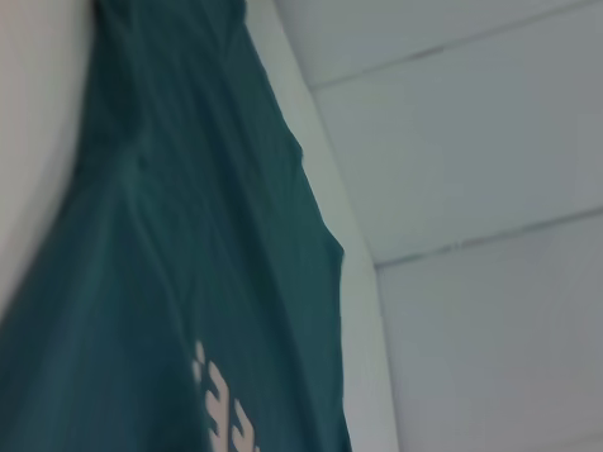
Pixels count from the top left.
<question>Any idea how far the spot at pixel <474, 413> is from the spot at pixel <198, 208>?
(a) 139 cm
(b) 75 cm
(c) 40 cm
(d) 257 cm</question>
<answer>(b) 75 cm</answer>
<question>When you look at this photo, can you tell me which of the two, the spot at pixel <331, 127> or the spot at pixel <157, 155>, is positioned farther away from the camera that took it?
(a) the spot at pixel <331, 127>
(b) the spot at pixel <157, 155></question>
<answer>(a) the spot at pixel <331, 127></answer>
<question>Which one is more in the foreground, the spot at pixel <573, 38> or the spot at pixel <18, 353>?
(a) the spot at pixel <573, 38>
(b) the spot at pixel <18, 353></question>
<answer>(b) the spot at pixel <18, 353></answer>
<question>the depth at the spot at pixel <474, 413>?
(a) 111 cm
(b) 26 cm
(c) 53 cm</question>
<answer>(a) 111 cm</answer>
<question>quick q: the spot at pixel <198, 208> farther from cam than the spot at pixel <100, 388>?
(a) Yes
(b) No</question>
<answer>(a) Yes</answer>
<question>Not the pixel distance, the real one: how far is the spot at pixel <331, 127> from the spot at pixel <157, 155>?
(a) 73 cm
(b) 103 cm</question>
<answer>(a) 73 cm</answer>
